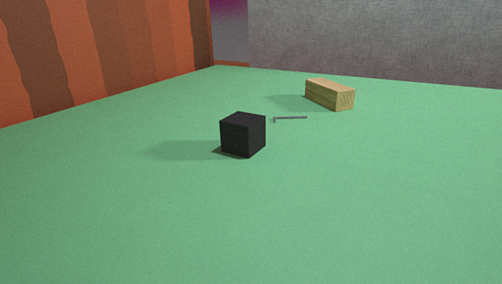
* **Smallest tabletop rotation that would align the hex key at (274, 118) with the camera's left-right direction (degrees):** 0
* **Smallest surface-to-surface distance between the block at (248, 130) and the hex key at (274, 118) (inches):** 4
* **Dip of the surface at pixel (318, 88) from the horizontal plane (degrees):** 89
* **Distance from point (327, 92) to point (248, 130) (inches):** 10
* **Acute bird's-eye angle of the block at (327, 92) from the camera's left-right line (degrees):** 68
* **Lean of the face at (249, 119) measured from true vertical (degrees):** 90
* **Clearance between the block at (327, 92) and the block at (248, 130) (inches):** 8
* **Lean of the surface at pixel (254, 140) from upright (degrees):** 0
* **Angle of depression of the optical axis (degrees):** 25
